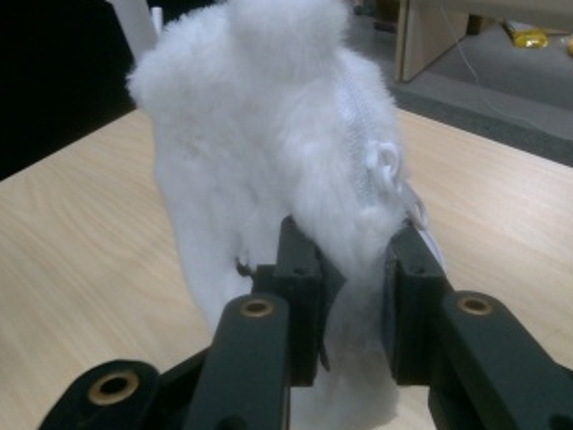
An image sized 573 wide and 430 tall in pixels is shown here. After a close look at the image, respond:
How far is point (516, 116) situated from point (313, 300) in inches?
68.54

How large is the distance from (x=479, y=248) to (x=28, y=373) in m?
0.35

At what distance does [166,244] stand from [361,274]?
304 millimetres

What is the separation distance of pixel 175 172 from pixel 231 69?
0.07 m

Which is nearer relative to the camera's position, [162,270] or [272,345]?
[272,345]

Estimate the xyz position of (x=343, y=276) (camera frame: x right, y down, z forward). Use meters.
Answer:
(0.013, 0.013, 0.088)

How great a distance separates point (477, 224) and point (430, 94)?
152.4 centimetres

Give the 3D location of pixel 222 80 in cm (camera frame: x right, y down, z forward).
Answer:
(-1.6, -3.4, 10.2)

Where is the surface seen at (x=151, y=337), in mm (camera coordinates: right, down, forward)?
(-99, 90, 302)

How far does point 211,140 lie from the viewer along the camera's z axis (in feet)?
0.42

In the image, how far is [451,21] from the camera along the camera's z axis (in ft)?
5.98

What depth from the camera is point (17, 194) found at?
44.2cm

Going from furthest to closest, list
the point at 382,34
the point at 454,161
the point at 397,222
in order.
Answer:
the point at 382,34
the point at 454,161
the point at 397,222

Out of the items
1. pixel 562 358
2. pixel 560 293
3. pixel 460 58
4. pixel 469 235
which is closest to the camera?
pixel 562 358

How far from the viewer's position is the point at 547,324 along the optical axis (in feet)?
0.89

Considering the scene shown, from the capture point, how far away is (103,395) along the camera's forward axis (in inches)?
2.24

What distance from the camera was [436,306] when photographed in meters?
0.07

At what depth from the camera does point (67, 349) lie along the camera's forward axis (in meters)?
0.30

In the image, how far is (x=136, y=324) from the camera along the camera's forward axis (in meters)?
0.31

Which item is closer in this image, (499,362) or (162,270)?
(499,362)

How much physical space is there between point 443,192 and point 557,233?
98 mm

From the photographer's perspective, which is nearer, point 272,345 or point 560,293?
point 272,345

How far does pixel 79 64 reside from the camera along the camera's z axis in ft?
1.96
